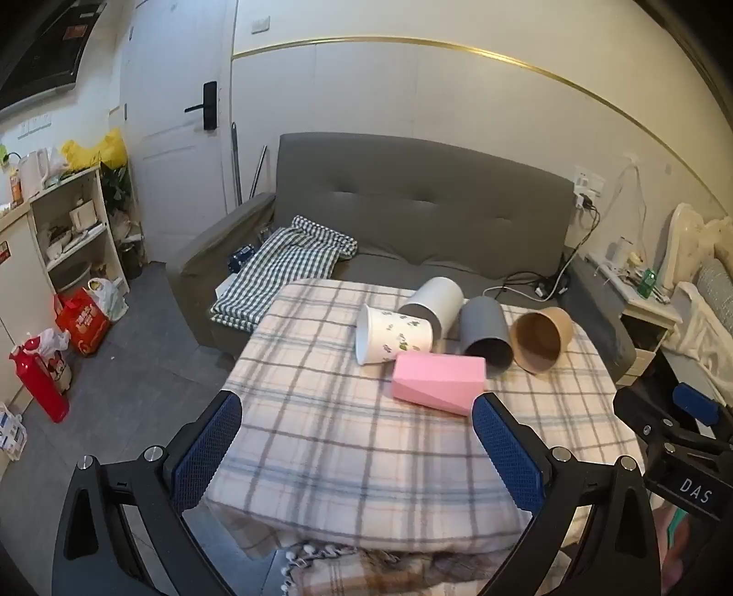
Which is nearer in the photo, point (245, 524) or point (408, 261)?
point (245, 524)

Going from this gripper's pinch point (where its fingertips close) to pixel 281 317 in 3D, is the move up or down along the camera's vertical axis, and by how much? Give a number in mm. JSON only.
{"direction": "up", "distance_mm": 30}

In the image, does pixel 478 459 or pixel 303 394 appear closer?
pixel 478 459

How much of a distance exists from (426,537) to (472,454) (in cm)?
10.3

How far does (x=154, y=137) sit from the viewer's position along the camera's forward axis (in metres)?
1.04

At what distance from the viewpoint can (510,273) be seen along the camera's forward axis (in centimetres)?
94.7

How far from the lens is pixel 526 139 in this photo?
2.539 feet

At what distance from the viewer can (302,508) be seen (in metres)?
0.20

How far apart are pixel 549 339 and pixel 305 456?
0.40m

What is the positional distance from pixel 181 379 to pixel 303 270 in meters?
0.63

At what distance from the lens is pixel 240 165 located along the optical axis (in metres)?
1.09

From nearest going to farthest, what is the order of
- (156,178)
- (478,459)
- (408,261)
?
(478,459) → (408,261) → (156,178)

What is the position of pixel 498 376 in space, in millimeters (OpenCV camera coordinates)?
(191, 84, 340)

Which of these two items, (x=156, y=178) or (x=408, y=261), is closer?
(x=408, y=261)

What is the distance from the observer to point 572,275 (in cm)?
80.4

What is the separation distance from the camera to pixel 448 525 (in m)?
0.19

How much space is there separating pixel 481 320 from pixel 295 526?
31.0cm

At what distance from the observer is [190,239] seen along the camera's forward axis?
1.40 metres

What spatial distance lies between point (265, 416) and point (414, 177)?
0.90 metres

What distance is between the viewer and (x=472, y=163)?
0.82 m

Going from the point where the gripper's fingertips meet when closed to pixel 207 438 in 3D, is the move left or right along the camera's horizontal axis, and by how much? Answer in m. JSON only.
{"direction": "left", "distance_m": 0.048}

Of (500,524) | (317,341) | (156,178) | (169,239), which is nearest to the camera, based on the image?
(500,524)

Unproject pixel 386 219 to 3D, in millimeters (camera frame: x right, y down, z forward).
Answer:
(108, -341, 970)

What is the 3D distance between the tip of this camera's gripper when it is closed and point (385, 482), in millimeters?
159

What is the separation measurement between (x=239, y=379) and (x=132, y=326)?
1.26 meters

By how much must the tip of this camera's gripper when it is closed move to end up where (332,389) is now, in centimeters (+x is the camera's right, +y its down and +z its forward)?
(-2.8, 5.1, 18.6)

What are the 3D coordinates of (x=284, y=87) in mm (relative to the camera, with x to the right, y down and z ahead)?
(-292, -922, 843)
